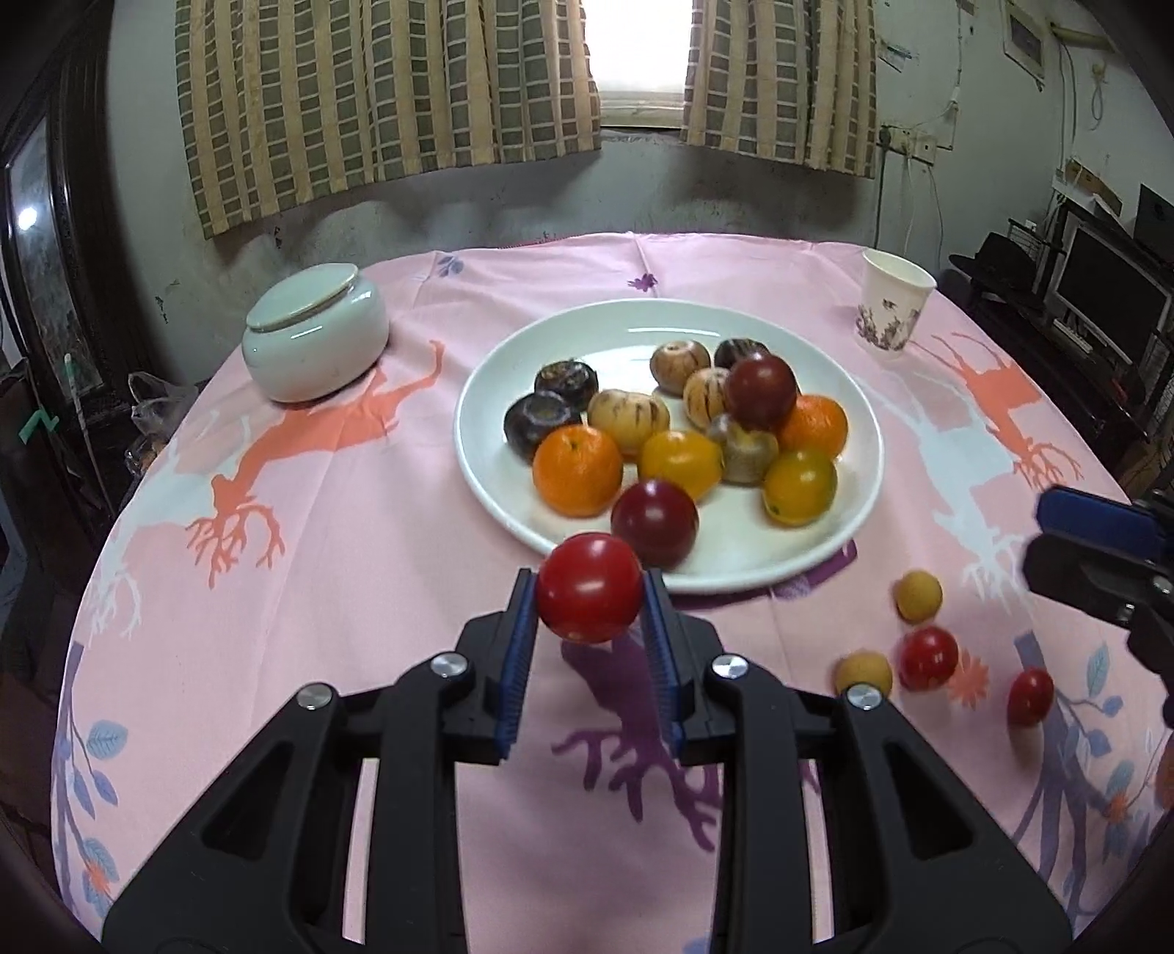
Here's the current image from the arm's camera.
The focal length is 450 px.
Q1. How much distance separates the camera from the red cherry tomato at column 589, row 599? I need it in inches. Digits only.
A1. 4.2

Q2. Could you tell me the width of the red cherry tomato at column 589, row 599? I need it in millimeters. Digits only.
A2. 27

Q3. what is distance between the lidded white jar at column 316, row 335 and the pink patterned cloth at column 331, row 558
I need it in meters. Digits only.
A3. 0.181

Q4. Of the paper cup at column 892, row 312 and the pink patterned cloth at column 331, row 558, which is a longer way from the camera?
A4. paper cup

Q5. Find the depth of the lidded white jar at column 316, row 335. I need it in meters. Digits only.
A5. 0.291

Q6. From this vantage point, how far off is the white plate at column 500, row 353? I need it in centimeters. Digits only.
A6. 29.5

